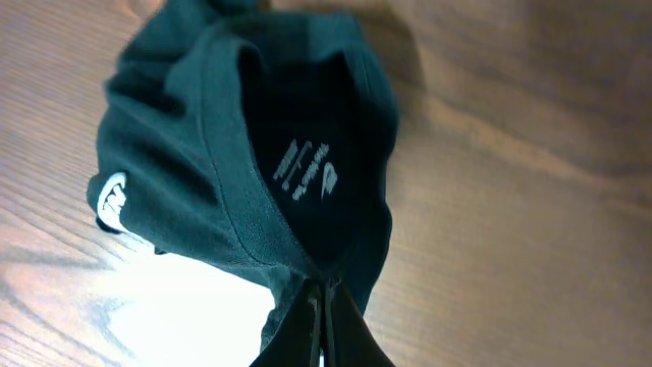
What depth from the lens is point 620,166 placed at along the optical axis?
215 millimetres

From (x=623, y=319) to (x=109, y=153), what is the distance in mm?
353

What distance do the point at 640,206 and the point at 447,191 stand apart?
12.6 cm

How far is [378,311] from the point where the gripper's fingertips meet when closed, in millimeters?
164

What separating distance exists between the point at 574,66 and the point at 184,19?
0.250 m

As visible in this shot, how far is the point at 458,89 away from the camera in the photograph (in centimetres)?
21.6

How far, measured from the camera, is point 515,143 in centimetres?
21.8

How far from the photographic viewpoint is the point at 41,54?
23.4cm

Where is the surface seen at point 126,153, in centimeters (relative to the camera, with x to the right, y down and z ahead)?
(-10.9, -1.6, 18.3)

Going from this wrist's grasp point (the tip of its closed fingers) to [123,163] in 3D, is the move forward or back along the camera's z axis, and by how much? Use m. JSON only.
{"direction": "forward", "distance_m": 0.089}

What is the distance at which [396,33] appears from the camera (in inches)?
8.45

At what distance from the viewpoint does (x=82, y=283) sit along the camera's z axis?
0.843ft

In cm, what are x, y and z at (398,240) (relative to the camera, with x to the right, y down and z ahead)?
(5.3, 4.1, 23.3)

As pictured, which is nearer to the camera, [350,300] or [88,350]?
[350,300]

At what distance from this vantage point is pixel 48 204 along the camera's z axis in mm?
250

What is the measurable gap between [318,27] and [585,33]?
168 mm

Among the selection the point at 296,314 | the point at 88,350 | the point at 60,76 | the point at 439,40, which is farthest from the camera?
the point at 88,350

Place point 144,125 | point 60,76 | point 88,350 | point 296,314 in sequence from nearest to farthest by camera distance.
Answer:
point 296,314
point 144,125
point 60,76
point 88,350

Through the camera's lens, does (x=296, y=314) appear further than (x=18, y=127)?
No

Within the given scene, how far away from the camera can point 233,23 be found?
19.5 centimetres

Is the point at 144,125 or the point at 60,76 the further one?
the point at 60,76

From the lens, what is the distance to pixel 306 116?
191mm

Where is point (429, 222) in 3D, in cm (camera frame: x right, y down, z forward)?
(7.4, 2.8, 23.0)

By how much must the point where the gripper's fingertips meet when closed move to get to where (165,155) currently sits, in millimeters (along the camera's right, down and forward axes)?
(-85, -49, 84)

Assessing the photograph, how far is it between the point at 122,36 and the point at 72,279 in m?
0.189

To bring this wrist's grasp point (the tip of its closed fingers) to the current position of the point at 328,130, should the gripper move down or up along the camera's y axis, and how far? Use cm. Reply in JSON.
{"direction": "up", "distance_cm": 6.4}

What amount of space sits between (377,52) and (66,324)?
317mm
